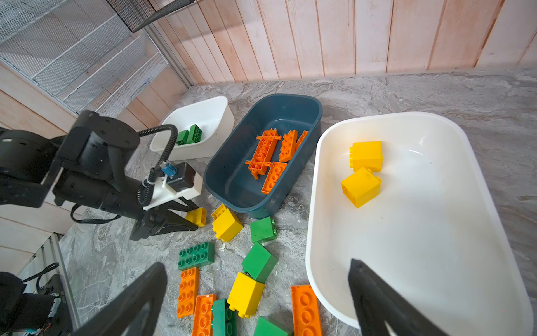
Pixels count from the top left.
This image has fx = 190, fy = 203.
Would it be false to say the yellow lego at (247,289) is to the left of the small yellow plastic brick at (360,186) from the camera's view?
no

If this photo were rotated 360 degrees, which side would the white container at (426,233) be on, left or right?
right

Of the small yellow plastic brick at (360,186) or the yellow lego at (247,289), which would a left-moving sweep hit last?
the yellow lego

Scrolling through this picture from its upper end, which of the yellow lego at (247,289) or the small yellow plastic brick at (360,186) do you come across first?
the small yellow plastic brick

